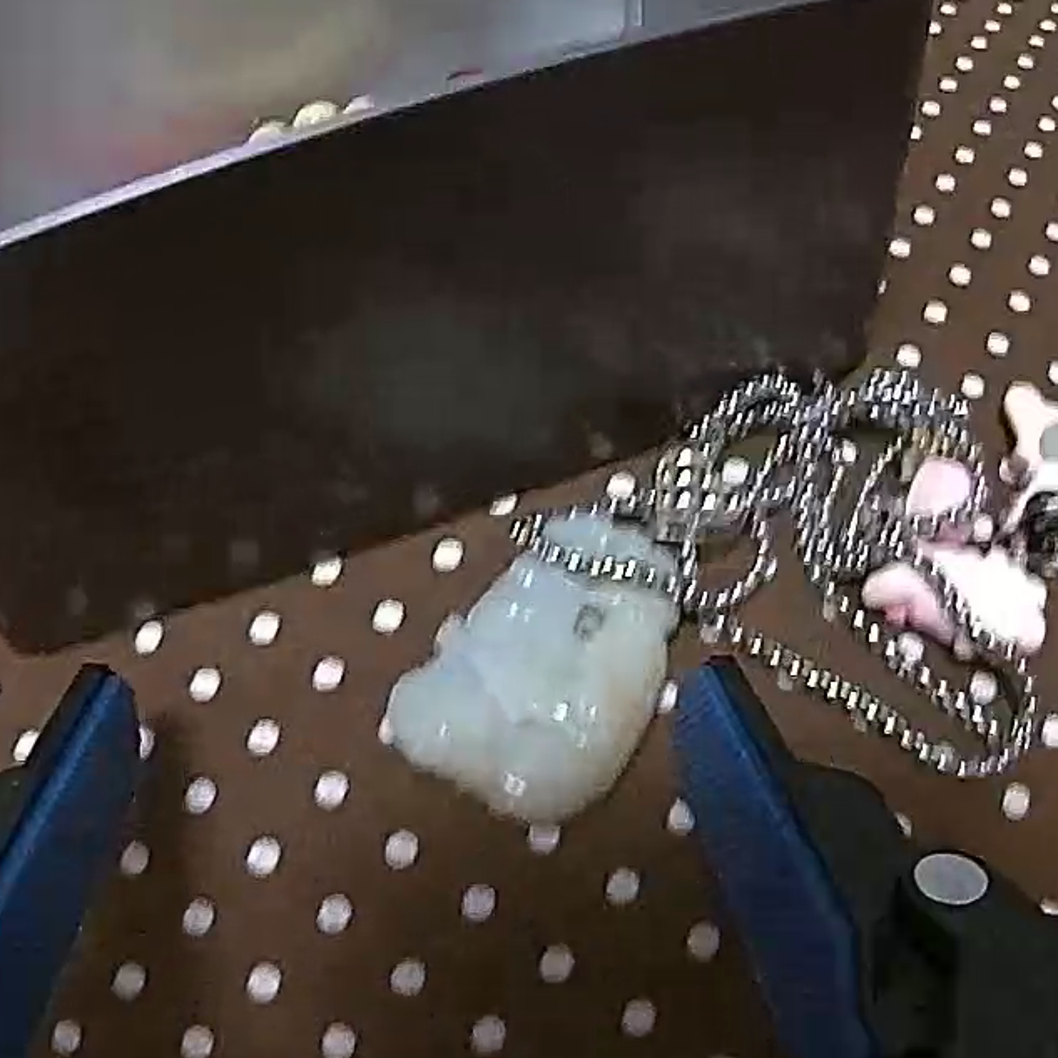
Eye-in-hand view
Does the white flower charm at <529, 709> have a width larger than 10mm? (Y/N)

Y

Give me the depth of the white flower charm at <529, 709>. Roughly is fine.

about 5in

